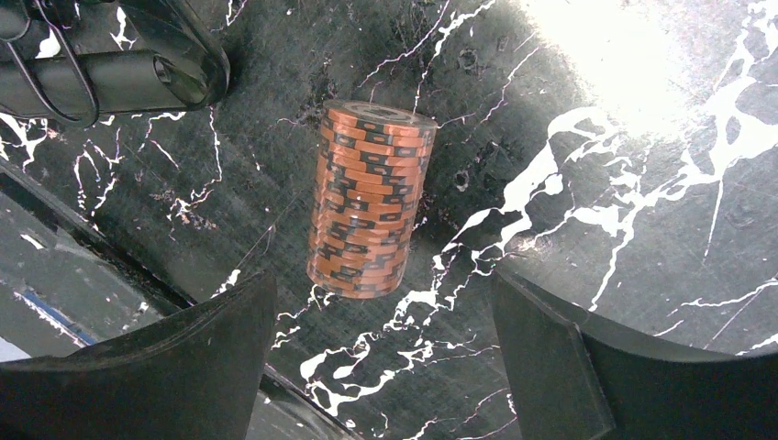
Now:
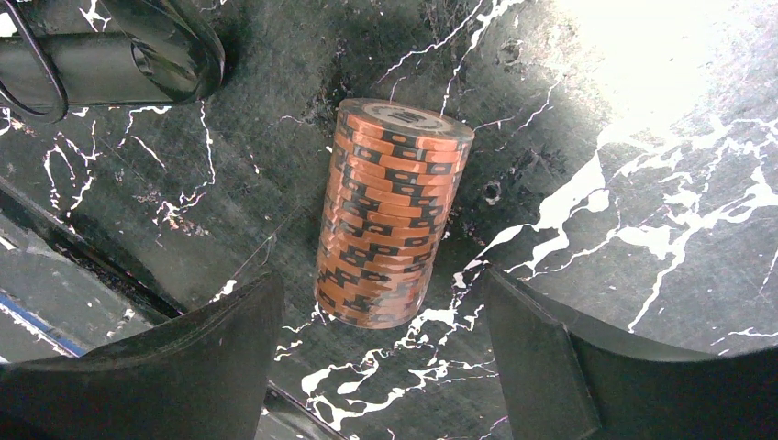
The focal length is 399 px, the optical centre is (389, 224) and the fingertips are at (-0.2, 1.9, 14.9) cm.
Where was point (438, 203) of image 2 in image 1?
[408, 182]
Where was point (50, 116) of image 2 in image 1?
[84, 122]
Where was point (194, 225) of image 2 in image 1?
[203, 220]
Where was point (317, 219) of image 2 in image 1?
[310, 208]
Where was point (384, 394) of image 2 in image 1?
[377, 377]
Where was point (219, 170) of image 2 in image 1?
[225, 169]
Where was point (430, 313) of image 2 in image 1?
[414, 294]
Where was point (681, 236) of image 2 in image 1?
[628, 214]
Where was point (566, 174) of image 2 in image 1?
[524, 161]
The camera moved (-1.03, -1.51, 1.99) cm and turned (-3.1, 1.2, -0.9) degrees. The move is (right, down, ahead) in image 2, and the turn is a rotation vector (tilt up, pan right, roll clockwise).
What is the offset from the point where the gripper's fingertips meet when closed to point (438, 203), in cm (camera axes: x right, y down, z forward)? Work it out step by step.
Same point in image 1: (408, 182)
Lens distortion: small
With the camera's turn undone = (408, 182) rotated by (3.1, -1.2, 0.9) degrees = (401, 160)
Disparity in y = 160 - 203 = -43 px
Pixels from centre = 160 - 224 = -64 px
Depth = (focal length * move down - pixels from centre * move ahead) / disparity = (399 * (-1.51) - (-64) * 1.99) / (-43) = (-602.49 - (-127.36)) / (-43) = -475.13 / (-43) = 11.0 cm
Right of the camera = (x - centre x) * depth / focal length = (438 - 389) * 11.0 / 399 = 1.4 cm
Down from the camera = (y - centre y) * depth / focal length = (203 - 224) * 11.0 / 399 = -0.6 cm
Offset = (right, down, depth) - fingertips = (1.4, -0.6, 11.0) - (-0.2, 1.9, 14.9) = (1.6, -2.5, -3.9) cm
Between the fingers? no
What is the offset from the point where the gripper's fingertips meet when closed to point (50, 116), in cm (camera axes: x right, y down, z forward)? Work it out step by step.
Same point in image 1: (84, 122)
Lens distortion: small
With the camera's turn undone = (84, 122) rotated by (3.1, -1.2, 0.9) degrees = (67, 92)
Disparity in y = 92 - 116 = -24 px
Pixels from centre = 92 - 224 = -132 px
Depth = (focal length * move down - pixels from centre * move ahead) / disparity = (399 * (-1.51) - (-132) * 1.99) / (-24) = (-602.49 - (-262.68)) / (-24) = -339.81 / (-24) = 14.2 cm
Right of the camera = (x - centre x) * depth / focal length = (50 - 389) * 14.2 / 399 = -12.1 cm
Down from the camera = (y - centre y) * depth / focal length = (116 - 224) * 14.2 / 399 = -3.8 cm
Offset = (right, down, depth) - fingertips = (-12.1, -3.8, 14.2) - (-0.2, 1.9, 14.9) = (-11.9, -5.7, -0.7) cm
Between the fingers? no
